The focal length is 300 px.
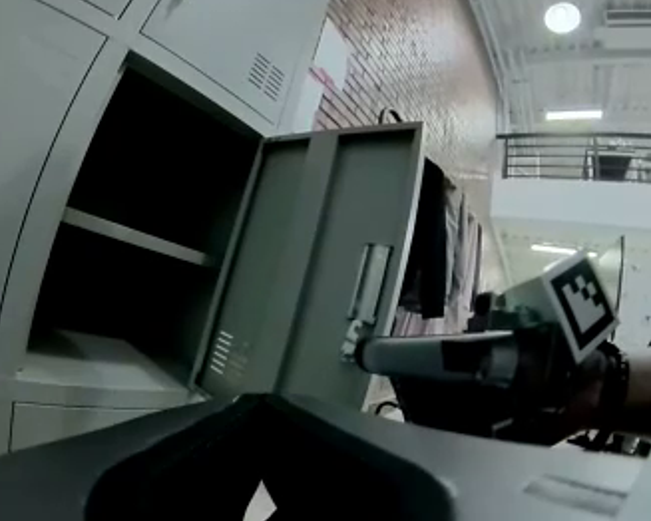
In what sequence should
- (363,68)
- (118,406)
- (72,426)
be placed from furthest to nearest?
(363,68), (118,406), (72,426)

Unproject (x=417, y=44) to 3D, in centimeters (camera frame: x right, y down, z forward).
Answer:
(79.9, -173.8, 213.7)

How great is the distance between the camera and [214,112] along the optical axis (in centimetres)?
39.6

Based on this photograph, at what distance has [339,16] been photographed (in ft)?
4.47

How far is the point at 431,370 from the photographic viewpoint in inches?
7.26

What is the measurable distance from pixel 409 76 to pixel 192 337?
2.34m

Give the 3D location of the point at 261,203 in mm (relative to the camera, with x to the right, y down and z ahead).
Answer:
(-95, -87, 444)

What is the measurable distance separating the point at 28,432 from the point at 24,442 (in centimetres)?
1.6

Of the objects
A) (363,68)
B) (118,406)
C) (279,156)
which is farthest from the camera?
(363,68)

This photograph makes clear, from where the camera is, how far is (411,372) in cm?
18.7

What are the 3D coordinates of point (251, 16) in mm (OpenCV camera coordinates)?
(-108, -411, 409)

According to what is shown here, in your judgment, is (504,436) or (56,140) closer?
(504,436)

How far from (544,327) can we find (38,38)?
1.747 ft

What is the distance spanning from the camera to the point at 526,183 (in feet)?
15.01

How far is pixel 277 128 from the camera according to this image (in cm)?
47.9

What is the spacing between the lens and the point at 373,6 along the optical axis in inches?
63.79

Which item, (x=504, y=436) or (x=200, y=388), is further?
(x=200, y=388)

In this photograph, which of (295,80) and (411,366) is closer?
(411,366)

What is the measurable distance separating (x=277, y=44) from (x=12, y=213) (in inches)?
19.16

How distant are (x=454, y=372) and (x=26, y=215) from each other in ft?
1.33

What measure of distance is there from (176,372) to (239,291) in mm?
184

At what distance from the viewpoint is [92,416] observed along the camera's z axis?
11.15 inches

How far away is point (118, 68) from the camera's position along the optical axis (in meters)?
0.27
